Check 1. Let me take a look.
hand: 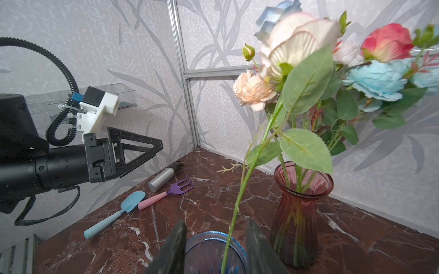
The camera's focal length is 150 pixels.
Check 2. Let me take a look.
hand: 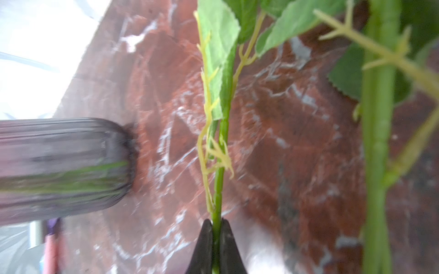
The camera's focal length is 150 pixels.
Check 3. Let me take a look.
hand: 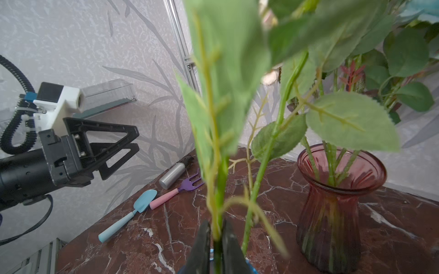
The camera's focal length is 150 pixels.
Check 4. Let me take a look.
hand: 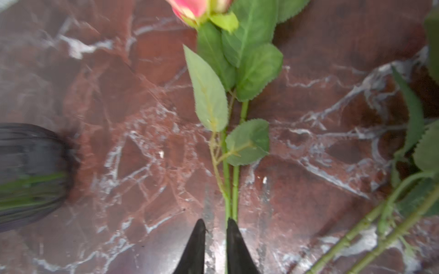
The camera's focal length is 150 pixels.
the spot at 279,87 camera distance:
133 millimeters
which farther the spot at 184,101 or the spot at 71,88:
The spot at 71,88
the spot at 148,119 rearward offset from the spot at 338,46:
41 millimeters
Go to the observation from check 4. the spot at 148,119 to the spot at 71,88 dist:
116 millimeters
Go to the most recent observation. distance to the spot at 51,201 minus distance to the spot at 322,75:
46 millimeters
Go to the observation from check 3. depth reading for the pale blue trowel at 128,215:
523 millimeters
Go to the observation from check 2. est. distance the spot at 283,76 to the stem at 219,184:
71 millimeters
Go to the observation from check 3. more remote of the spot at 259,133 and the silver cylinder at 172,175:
The silver cylinder at 172,175
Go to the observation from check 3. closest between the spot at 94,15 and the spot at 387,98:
The spot at 387,98
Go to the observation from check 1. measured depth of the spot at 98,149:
215 millimeters
